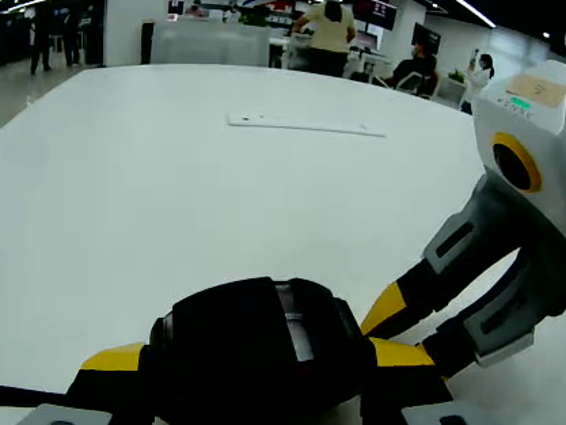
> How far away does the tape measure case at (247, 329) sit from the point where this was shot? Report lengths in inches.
Estimated at 3 inches.
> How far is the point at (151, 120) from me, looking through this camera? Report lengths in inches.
Roughly 15 inches.
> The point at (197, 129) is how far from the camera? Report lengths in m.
Somewhere near 0.38 metres.
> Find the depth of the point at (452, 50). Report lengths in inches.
It's roughly 201 inches from the lens.
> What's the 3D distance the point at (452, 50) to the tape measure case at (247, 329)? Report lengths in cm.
Best guess: 747 centimetres.
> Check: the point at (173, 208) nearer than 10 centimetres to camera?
no
